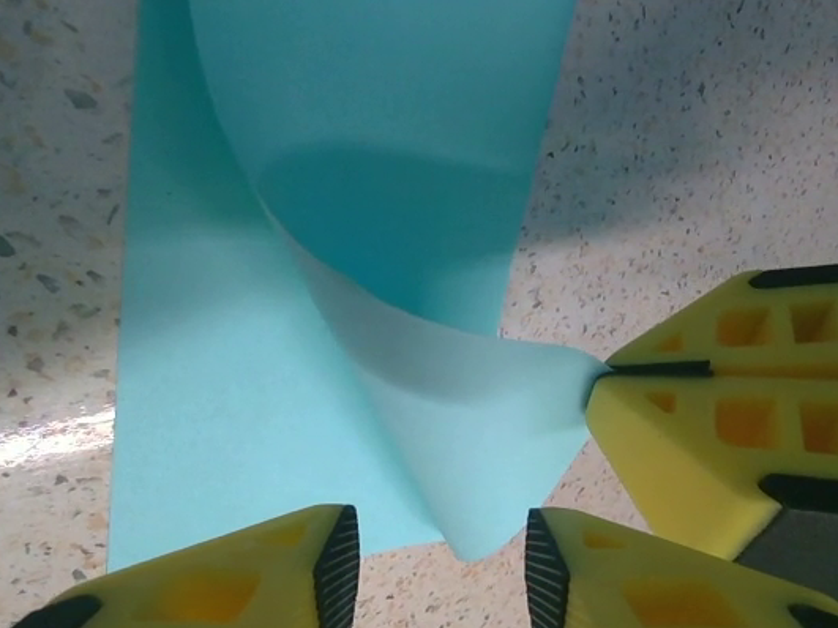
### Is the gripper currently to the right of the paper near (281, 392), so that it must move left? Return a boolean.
true

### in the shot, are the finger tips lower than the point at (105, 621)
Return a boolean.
false

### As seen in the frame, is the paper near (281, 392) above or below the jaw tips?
above

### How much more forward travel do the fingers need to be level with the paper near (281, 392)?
4.6 centimeters

